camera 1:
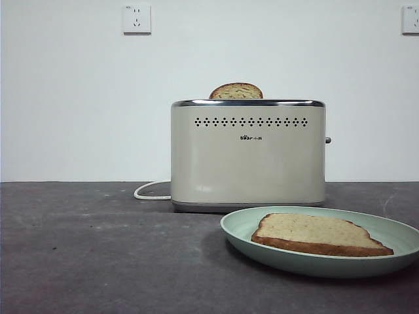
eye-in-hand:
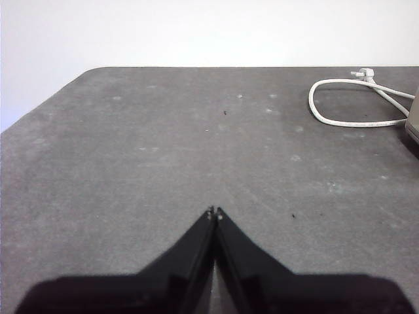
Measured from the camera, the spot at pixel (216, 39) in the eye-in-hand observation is 72.3 cm away.
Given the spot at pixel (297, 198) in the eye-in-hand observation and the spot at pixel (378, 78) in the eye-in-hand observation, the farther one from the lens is the spot at pixel (378, 78) in the eye-in-hand observation.
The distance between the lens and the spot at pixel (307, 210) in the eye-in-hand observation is 30.9 cm.
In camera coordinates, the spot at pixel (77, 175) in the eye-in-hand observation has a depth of 36.8 cm.
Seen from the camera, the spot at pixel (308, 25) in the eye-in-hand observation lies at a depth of 70.6 cm.
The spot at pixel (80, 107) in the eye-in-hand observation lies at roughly 54.8 cm from the camera.
